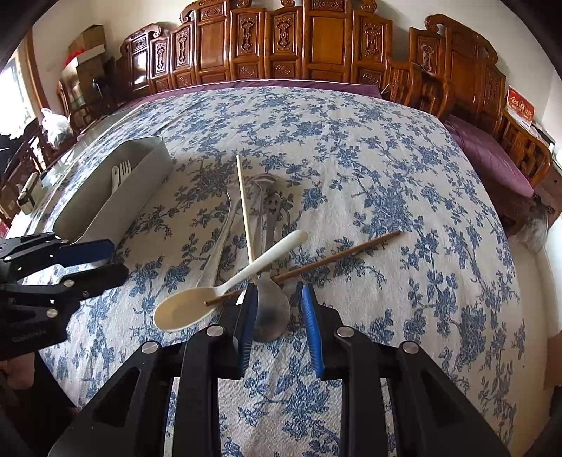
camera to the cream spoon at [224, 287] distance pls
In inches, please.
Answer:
Estimated at 6.9 inches.
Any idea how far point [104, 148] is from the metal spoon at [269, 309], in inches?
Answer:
My estimate is 24.5 inches.
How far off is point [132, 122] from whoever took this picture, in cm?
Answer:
Depth: 50.0 centimeters.
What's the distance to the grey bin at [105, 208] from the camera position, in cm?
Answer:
That's 18.8 centimeters.
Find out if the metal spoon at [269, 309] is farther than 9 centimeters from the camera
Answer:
yes
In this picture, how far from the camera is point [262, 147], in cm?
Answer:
I'd estimate 31.5 centimeters.
